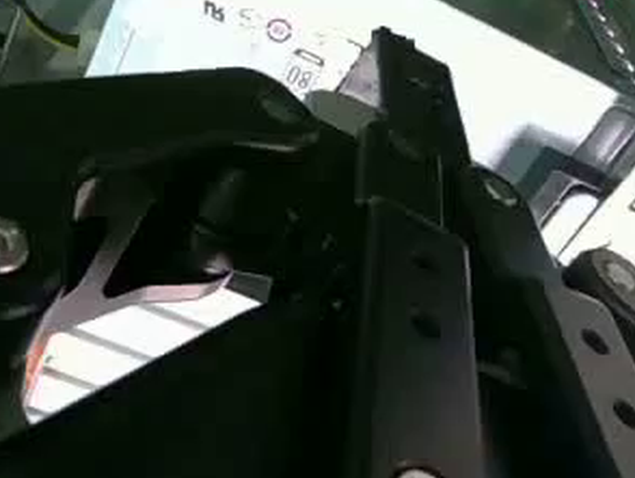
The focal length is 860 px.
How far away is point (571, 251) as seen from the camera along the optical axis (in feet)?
0.780

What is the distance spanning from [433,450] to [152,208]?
51 millimetres

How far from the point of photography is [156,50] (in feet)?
0.729

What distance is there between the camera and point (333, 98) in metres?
0.139

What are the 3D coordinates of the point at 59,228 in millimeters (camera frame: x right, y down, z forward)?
(-25, -1, 83)

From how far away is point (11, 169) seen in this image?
86 millimetres

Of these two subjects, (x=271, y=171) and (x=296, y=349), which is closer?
(x=296, y=349)

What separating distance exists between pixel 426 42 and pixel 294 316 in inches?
5.53

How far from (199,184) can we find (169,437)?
0.044m

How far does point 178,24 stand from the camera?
0.713ft

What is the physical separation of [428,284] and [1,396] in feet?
0.143

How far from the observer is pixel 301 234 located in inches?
4.63

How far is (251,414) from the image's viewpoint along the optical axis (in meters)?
0.079

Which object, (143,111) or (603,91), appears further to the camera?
(603,91)

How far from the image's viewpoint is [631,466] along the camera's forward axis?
8.0 cm

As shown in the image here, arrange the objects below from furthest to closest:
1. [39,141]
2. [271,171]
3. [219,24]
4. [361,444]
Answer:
[219,24]
[271,171]
[39,141]
[361,444]

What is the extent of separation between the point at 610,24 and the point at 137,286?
203mm

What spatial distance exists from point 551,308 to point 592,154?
14.5cm

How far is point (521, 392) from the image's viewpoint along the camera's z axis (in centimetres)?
9.5

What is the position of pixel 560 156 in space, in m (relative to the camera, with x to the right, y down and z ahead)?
(0.067, -0.023, 0.232)

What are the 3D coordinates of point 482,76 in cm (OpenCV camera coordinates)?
(4.3, -4.3, 22.1)

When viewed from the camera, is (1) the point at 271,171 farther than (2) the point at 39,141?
Yes

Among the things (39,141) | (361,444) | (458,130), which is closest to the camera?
(361,444)
